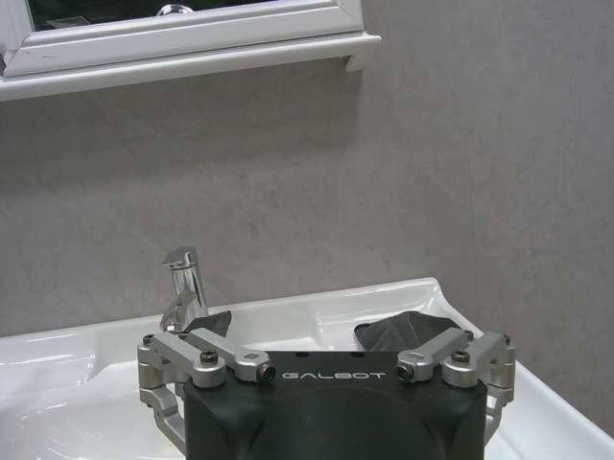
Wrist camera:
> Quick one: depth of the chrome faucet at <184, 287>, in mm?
Close to 563 millimetres.
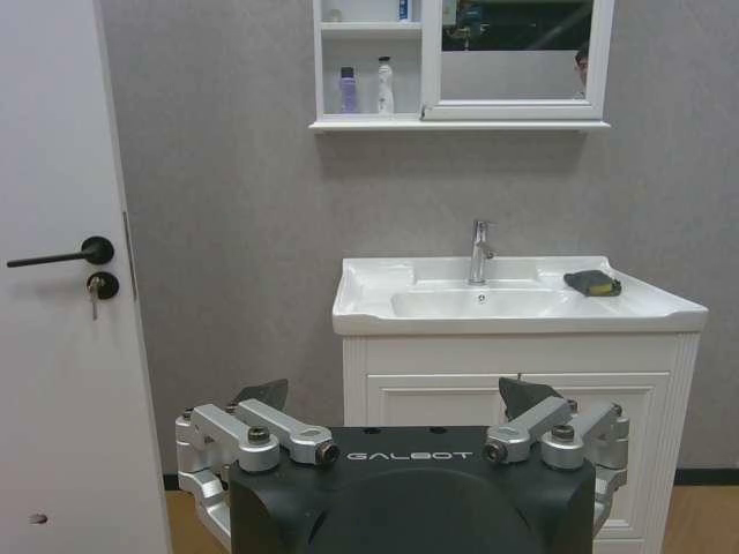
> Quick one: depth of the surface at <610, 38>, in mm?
Close to 1251 millimetres.
